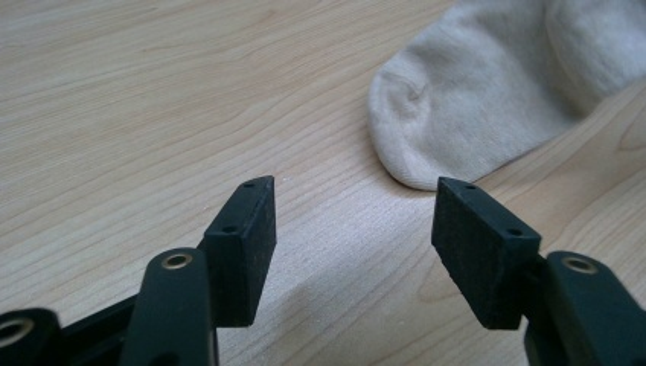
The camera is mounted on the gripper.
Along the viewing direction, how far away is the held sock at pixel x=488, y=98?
0.16 metres

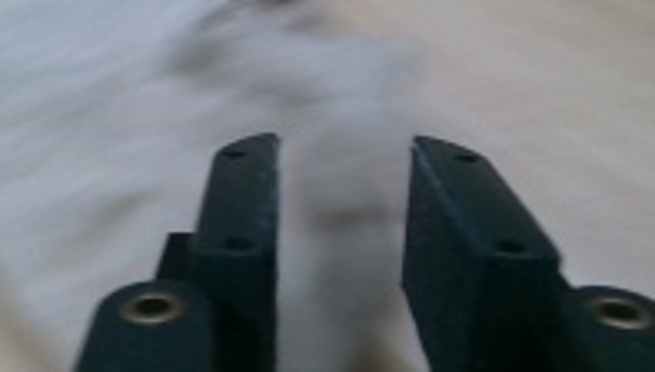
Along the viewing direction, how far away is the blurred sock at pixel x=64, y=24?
0.15 metres

